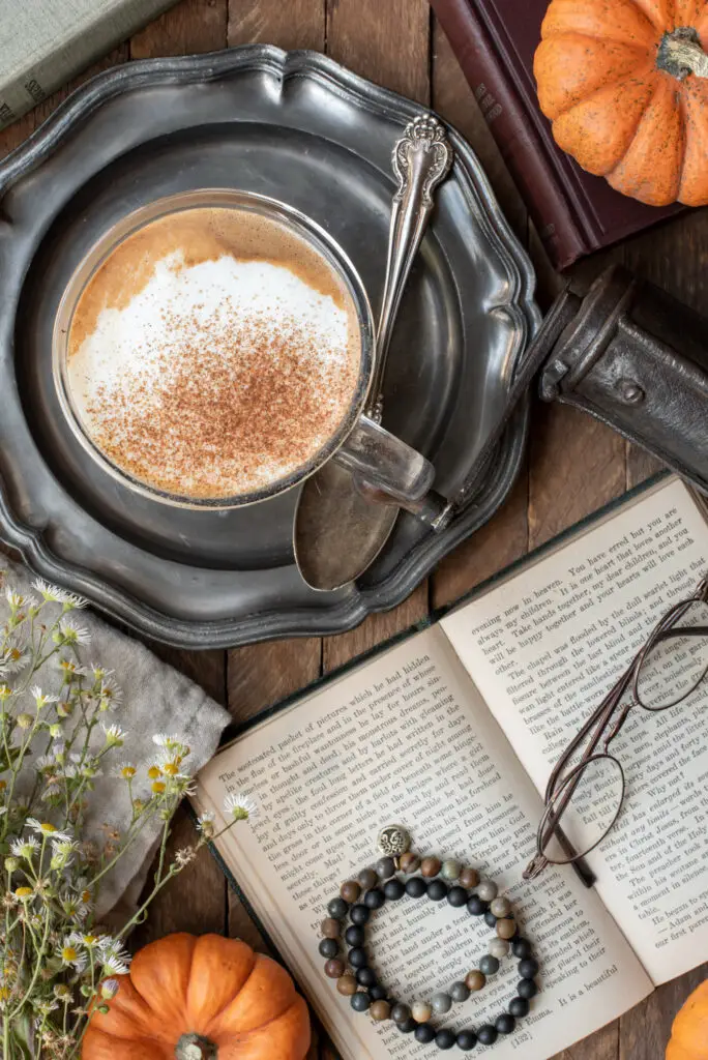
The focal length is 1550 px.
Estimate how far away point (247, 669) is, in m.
0.520
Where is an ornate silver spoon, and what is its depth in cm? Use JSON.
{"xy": [335, 487], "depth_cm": 49.2}
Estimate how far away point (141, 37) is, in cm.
50.8
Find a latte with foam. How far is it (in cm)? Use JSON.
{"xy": [212, 353], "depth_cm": 47.5}
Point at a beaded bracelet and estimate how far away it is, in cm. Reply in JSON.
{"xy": [436, 891], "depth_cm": 51.6}
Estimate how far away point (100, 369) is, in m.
0.475
